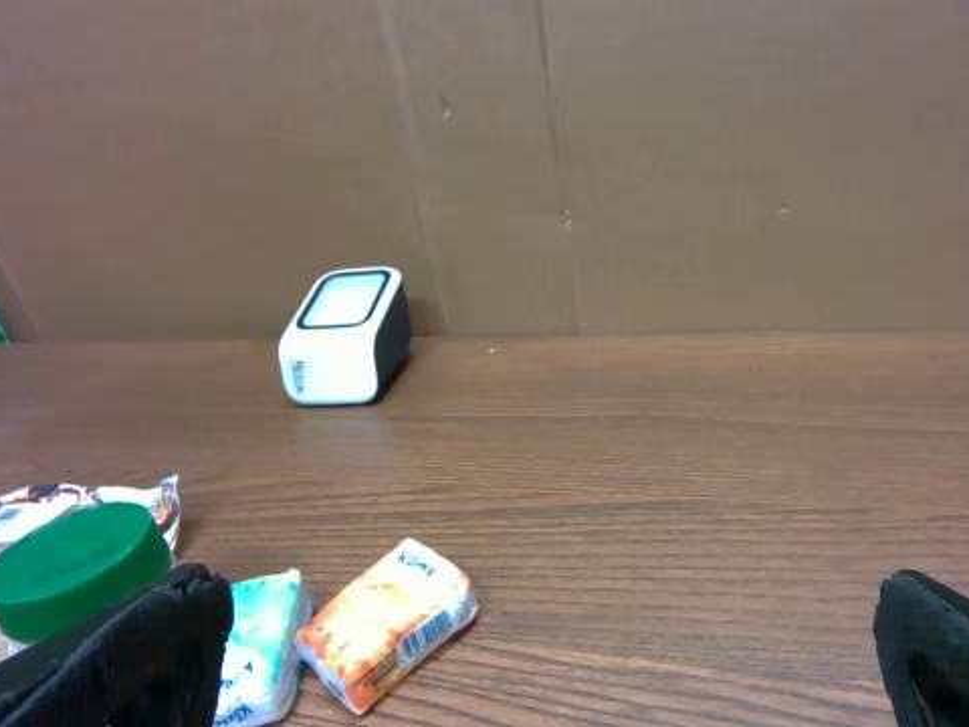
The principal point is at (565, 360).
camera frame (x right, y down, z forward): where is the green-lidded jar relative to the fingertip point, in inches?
(-8.1, 2.0, 7.5)

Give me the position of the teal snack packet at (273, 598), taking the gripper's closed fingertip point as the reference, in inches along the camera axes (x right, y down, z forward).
(-5.7, 3.3, 9.0)

